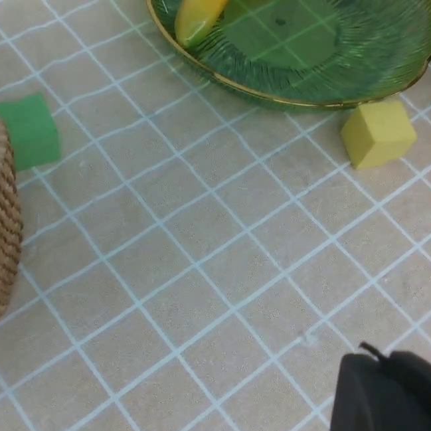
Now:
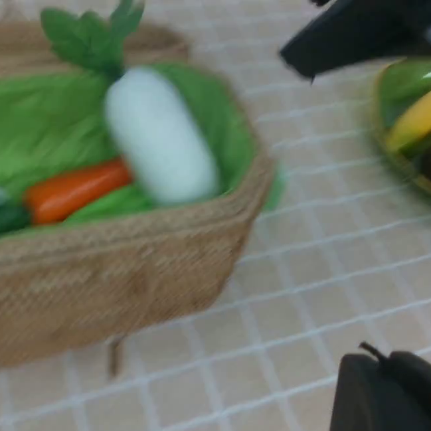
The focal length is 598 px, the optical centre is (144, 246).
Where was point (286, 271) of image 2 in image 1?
[92, 236]
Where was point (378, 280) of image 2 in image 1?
[201, 213]
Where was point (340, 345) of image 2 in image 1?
[172, 310]
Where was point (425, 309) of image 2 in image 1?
[260, 233]
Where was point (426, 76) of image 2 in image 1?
out of view
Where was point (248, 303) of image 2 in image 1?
[52, 294]
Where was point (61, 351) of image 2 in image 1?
out of view
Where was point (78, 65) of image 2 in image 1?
out of view
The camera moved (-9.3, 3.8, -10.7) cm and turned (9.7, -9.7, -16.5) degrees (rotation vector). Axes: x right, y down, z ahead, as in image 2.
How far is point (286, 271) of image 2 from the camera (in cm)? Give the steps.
Same point in image 1: (92, 236)
Lens distortion: small
Without the rotation = (92, 236) rotated by (-9.7, 9.7, 16.5) degrees = (183, 337)
Parallax in x = 183 - 286 = -103 px
Pixels from centre = 183 - 144 = 39 px
Depth = (focal length · move right - pixels from centre · move ahead) / parallax = (598 · (-9.3) - 39 · (-10.7)) / (-103) = (-5561.4 - (-417.3)) / (-103) = -5144.1 / (-103) = 49.9 cm
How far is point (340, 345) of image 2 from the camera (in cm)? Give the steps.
Same point in image 1: (172, 310)
Lens distortion: small
Without the rotation = (172, 310) rotated by (-9.7, 9.7, 16.5) degrees = (241, 437)
Parallax in x = 241 - 340 = -99 px
Pixels from centre = 241 - 144 = 97 px
Depth = (focal length · move right - pixels from centre · move ahead) / parallax = (598 · (-9.3) - 97 · (-10.7)) / (-99) = (-5561.4 - (-1037.9)) / (-99) = -4523.5 / (-99) = 45.7 cm
